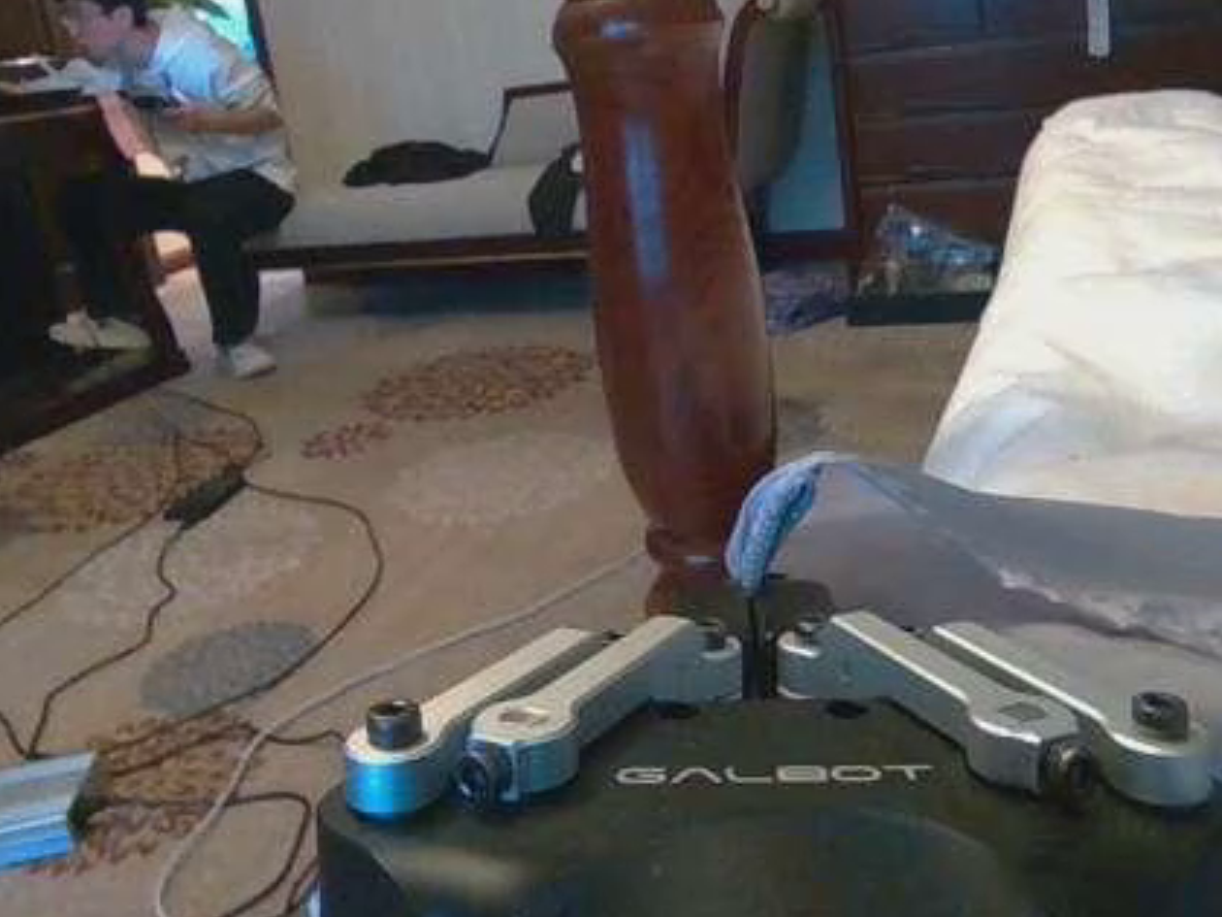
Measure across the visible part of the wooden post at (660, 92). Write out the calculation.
True size ≈ 7.6 cm
Endpoints: (577, 105), (718, 84)
Size in pixels = √((718 − 577)² + (105 − 84)²) = 143 px
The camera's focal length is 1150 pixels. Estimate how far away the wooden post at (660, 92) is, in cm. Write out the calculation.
Distance from the camera = focal length × true size / size in pixels = 1150 × 7.6 / 143 = 61.1 cm
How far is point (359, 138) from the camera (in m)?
4.15
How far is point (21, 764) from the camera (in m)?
1.48
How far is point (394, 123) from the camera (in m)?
4.09
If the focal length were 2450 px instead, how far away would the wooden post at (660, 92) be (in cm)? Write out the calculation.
Distance from the camera = focal length × true size / size in pixels = 2450 × 7.6 / 143 = 130.2 cm
